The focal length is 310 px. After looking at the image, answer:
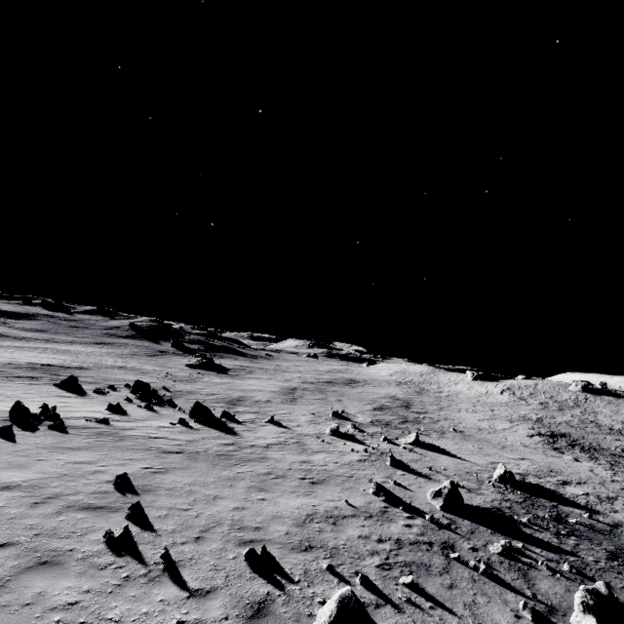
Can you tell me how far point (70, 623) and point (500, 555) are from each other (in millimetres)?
12691

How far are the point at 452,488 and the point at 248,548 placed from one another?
11090 mm

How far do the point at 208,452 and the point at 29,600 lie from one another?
1077 cm

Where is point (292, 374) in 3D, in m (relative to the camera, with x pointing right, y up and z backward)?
(-4.41, -14.60, -72.44)

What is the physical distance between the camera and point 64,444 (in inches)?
509

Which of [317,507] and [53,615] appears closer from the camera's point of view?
[53,615]

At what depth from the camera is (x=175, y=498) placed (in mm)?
9812

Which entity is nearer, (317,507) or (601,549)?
(317,507)

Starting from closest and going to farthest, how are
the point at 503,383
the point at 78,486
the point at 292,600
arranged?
the point at 292,600
the point at 78,486
the point at 503,383

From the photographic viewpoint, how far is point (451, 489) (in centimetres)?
1445

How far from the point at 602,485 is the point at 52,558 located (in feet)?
105

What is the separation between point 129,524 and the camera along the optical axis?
783cm

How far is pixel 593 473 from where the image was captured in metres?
25.8

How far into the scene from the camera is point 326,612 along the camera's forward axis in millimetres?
4871

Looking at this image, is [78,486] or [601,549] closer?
[78,486]

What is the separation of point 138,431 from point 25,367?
27.8 metres

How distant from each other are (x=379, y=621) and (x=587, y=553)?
11777 mm

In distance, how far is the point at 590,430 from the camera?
44.0 meters

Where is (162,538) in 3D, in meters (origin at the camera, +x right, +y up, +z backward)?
(-3.61, -5.47, -7.52)

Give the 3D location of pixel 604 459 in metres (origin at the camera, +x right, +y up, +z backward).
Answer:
(29.87, -15.06, -31.81)

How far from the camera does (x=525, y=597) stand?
8.83 metres

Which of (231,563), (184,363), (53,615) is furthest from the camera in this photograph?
(184,363)

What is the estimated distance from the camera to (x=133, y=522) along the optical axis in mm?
7957
